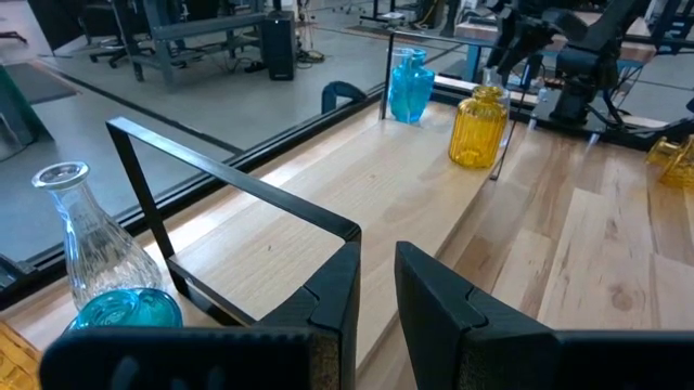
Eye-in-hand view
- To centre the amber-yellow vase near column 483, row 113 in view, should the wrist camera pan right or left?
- Right.
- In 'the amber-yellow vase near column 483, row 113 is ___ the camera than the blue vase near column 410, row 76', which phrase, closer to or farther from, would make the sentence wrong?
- Farther from.
